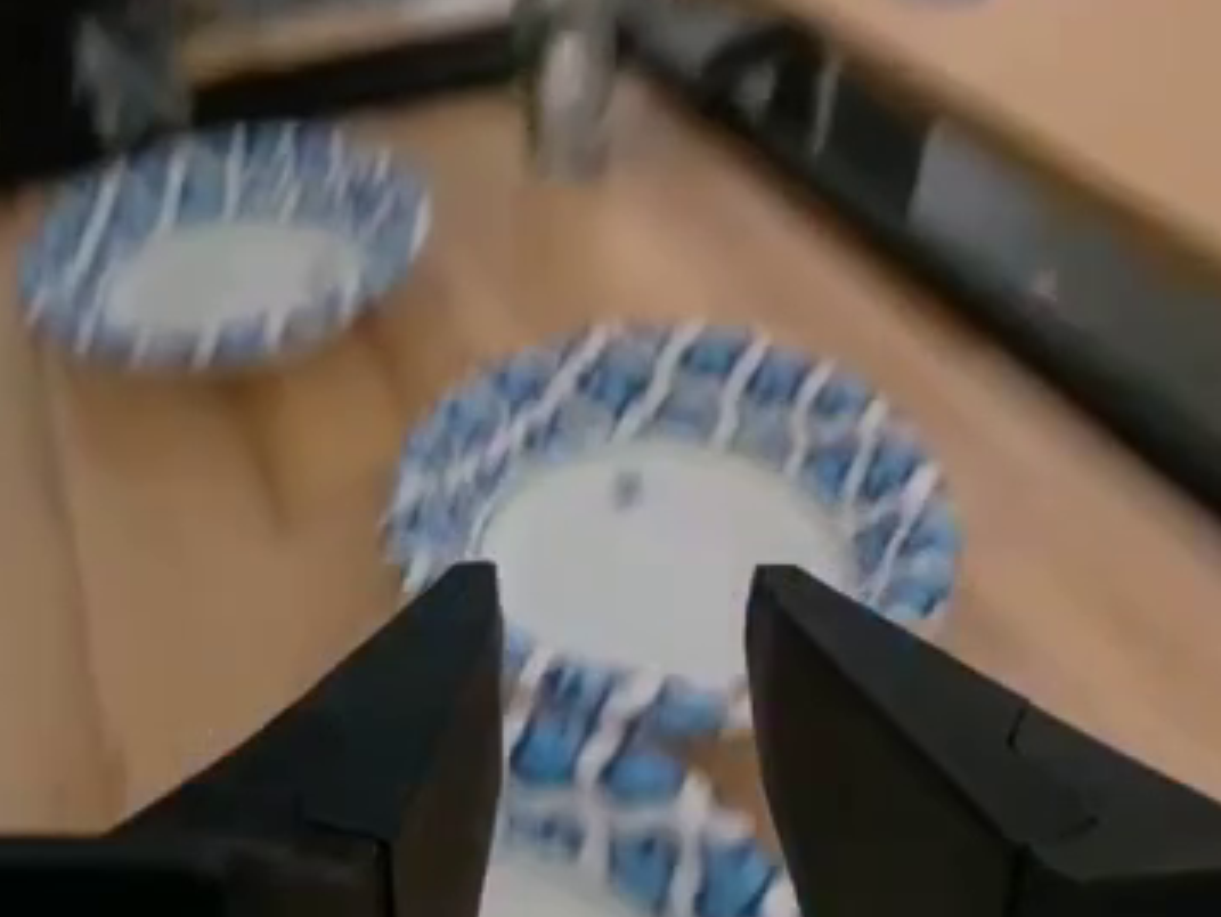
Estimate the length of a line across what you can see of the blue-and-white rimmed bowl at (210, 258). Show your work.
True size ≈ 17.7 cm
Edges: (29, 246), (422, 246)
Size in the image = 422 − 29 = 393 px
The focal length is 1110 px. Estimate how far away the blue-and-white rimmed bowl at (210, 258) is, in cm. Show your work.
Depth = focal length × true size / size in the image = 1110 × 17.7 / 393 = 50.0 cm
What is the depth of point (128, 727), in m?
0.349
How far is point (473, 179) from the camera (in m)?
0.608
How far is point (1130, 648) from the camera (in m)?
0.362
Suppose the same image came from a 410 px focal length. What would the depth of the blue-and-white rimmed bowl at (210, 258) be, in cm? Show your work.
Depth = focal length × true size / size in the image = 410 × 17.7 / 393 = 18.5 cm
